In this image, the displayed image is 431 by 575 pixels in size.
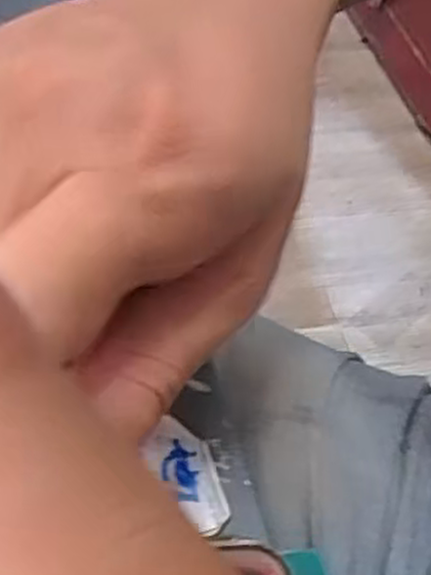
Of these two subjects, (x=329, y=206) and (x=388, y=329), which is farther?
(x=329, y=206)

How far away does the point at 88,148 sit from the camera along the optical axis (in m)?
0.138

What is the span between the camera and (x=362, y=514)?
17.65 inches

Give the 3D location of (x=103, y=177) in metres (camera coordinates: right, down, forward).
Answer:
(-0.020, -0.019, 0.137)

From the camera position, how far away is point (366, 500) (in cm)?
45.1

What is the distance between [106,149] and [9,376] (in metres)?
0.082

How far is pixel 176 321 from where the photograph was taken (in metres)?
0.160

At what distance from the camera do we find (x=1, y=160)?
14.1cm

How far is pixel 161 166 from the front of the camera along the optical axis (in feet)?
0.463

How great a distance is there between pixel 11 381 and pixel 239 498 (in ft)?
0.482

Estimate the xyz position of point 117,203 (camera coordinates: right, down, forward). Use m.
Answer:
(-0.017, -0.014, 0.136)

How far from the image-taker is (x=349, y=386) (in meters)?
0.496

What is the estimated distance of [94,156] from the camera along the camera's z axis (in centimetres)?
13.8

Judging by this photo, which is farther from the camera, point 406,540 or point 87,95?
point 406,540

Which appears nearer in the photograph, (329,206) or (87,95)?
(87,95)

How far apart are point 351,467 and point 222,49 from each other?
13.30 inches

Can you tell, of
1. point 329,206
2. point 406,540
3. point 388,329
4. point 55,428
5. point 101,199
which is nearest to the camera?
point 55,428

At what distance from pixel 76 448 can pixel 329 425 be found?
423 mm

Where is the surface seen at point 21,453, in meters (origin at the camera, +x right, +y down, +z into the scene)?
(-0.016, 0.014, 0.060)

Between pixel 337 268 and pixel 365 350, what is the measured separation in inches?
5.52

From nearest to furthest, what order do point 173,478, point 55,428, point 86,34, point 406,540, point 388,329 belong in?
1. point 55,428
2. point 86,34
3. point 173,478
4. point 406,540
5. point 388,329

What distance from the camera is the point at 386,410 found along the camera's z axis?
1.592 ft

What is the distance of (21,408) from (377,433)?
0.432 meters
